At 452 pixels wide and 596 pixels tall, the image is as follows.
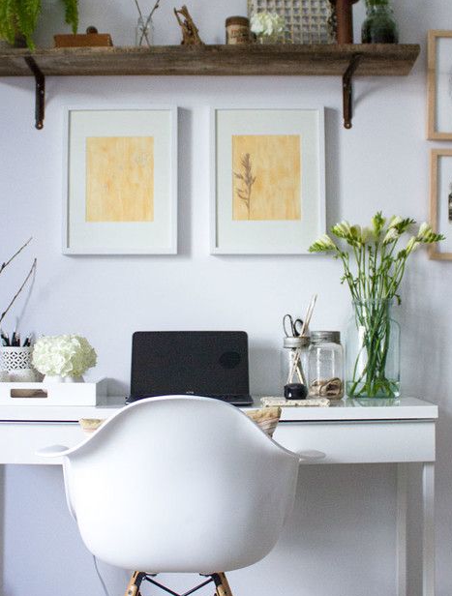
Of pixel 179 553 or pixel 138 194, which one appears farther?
pixel 138 194

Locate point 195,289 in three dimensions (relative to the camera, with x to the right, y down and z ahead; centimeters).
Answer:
(-10, -2, 240)

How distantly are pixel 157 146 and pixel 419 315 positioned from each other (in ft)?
3.19

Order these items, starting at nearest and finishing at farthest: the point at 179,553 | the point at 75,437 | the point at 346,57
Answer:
the point at 179,553 → the point at 75,437 → the point at 346,57

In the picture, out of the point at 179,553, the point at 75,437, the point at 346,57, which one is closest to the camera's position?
the point at 179,553

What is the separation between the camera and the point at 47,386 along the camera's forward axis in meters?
2.00

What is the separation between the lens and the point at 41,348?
2.06 meters

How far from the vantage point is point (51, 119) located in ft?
7.96

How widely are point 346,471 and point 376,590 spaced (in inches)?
15.3

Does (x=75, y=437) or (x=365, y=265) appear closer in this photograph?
(x=75, y=437)

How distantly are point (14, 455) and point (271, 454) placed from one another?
29.1 inches

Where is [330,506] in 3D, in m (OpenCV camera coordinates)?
(0.33, 0.65, 2.36)

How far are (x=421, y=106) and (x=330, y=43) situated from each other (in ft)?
1.18

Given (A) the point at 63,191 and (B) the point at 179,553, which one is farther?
(A) the point at 63,191

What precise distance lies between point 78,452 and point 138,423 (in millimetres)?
152

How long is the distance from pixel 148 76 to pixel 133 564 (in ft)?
4.98

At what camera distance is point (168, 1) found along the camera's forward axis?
8.03 feet

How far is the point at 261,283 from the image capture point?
94.9 inches

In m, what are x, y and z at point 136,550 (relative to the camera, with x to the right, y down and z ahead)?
(-0.19, 0.53, 1.57)

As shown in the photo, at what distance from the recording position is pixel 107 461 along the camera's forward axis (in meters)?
1.54

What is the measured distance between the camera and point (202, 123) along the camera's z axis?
244 cm

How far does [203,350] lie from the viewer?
226 cm

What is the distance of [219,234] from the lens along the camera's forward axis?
2395mm
